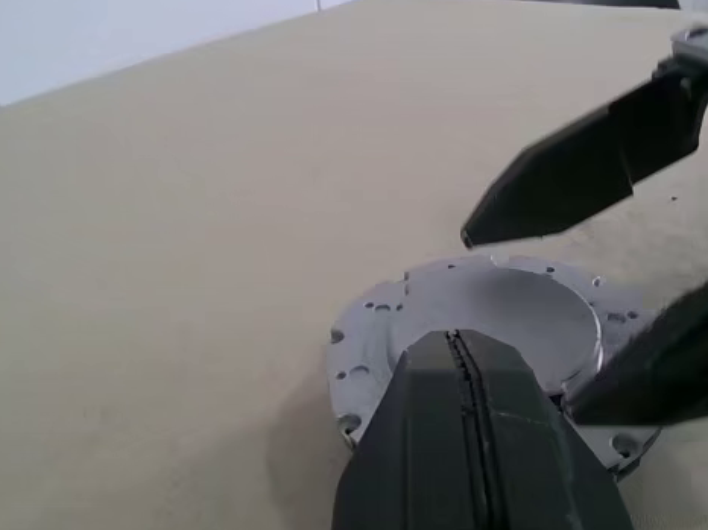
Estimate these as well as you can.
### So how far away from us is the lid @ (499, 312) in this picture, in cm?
about 15.5 centimetres

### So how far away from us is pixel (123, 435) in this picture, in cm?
about 19.7 centimetres

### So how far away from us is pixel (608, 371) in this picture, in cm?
about 10.5 centimetres

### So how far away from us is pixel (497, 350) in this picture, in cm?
about 8.5 centimetres

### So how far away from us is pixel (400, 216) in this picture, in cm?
about 29.0 centimetres

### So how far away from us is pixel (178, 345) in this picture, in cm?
about 23.1 centimetres

